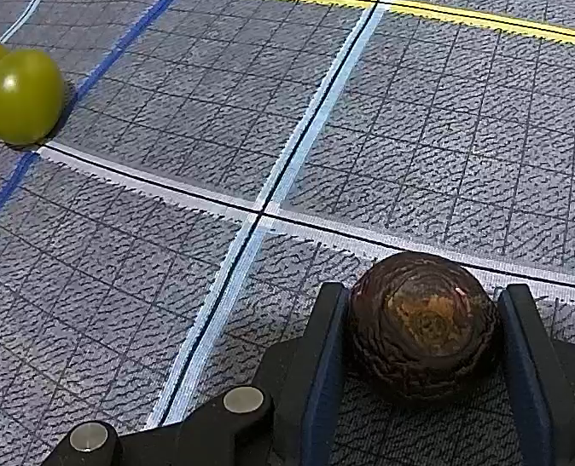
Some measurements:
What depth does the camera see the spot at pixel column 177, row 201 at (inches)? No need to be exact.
6 in
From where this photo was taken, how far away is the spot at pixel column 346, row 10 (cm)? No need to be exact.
20 cm
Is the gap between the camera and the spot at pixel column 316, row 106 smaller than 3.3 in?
no
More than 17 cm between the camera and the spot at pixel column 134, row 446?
no
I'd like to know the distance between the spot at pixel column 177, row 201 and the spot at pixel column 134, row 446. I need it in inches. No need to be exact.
4 in
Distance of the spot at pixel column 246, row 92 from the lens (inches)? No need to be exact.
7 in
